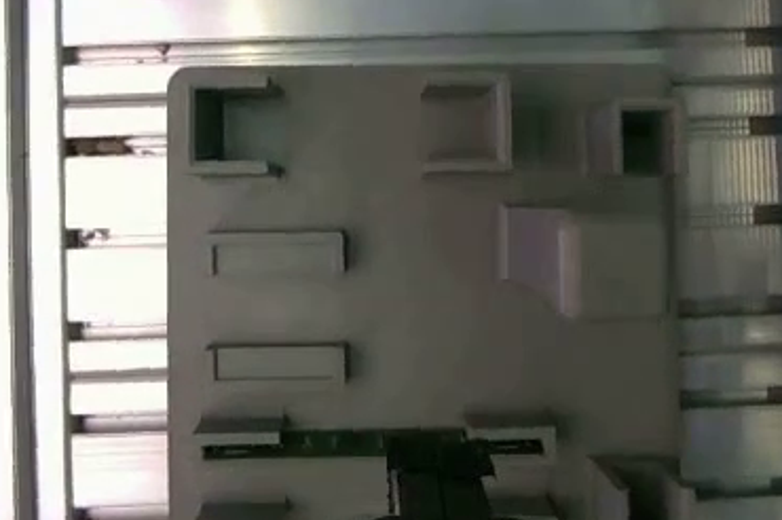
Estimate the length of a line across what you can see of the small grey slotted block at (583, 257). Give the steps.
True size ≈ 2.8 cm
Edge pixels: (580, 320), (586, 212)
Apparent size = √((586 − 580)² + (320 − 212)²) = 108 px
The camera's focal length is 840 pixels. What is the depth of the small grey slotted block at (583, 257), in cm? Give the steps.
Distance from the camera = focal length × true size ÷ apparent size = 840 × 2.8 ÷ 108 = 21.8 cm
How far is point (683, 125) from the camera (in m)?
0.324
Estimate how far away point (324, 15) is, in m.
0.367
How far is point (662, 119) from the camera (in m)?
0.331
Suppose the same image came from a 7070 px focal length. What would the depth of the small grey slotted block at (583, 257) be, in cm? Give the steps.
Distance from the camera = focal length × true size ÷ apparent size = 7070 × 2.8 ÷ 108 = 183.3 cm
